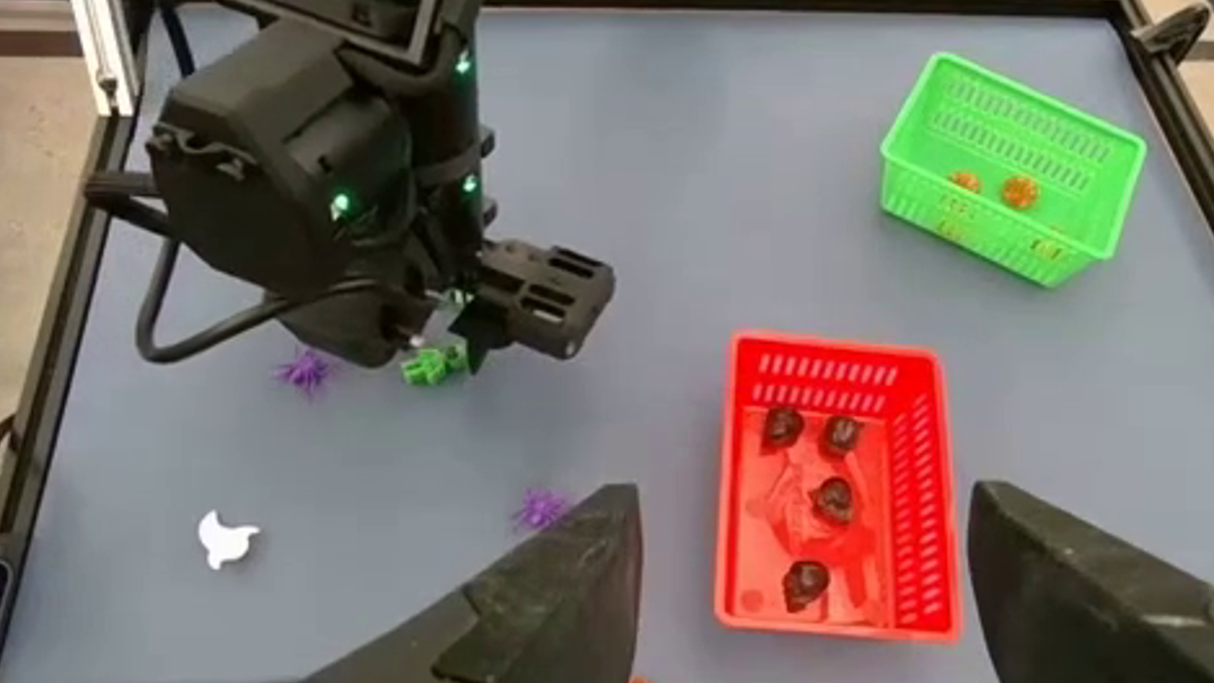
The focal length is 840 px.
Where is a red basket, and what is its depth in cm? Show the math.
Position in the image: (889, 601)
Edges: (836, 632), (850, 342)
Size in pixels = sqrt((850 - 836)^2 + (632 - 342)^2) = 290 px
Physical size ≈ 15.0 cm
Depth = focal length * physical size / size in pixels = 840 * 15.0 / 290 = 43.4 cm
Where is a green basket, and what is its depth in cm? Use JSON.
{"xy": [979, 125], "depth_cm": 58.4}
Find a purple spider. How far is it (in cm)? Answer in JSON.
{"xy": [301, 371], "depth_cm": 46.0}
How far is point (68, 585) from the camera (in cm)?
39.7
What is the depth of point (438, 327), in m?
0.484
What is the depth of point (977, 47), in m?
0.662
